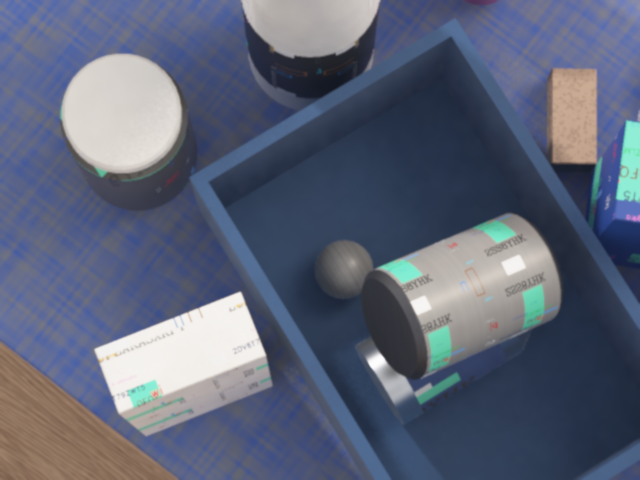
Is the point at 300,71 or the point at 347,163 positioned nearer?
the point at 300,71

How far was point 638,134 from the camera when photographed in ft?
4.21

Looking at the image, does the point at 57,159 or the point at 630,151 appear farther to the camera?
the point at 57,159

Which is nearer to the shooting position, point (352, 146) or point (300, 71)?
point (300, 71)

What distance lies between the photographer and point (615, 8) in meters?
1.47

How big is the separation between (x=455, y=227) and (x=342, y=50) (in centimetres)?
19.1

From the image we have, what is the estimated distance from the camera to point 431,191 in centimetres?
144.5

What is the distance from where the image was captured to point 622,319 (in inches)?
52.86

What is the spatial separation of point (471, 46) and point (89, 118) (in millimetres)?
249

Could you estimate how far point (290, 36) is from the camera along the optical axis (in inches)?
49.64

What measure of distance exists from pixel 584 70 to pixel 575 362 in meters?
0.20

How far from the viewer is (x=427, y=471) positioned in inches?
55.67

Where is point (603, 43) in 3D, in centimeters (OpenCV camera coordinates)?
(19.9, -13.8, 146.5)

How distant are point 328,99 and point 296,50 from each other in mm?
56

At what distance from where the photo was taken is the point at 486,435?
141.8cm

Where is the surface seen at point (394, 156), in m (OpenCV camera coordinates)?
(0.052, -0.058, 1.449)

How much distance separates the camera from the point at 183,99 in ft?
4.38

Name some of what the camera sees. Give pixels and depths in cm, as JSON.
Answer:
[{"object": "box", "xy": [572, 119], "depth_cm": 142.4}, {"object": "can", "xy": [461, 295], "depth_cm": 128.4}]
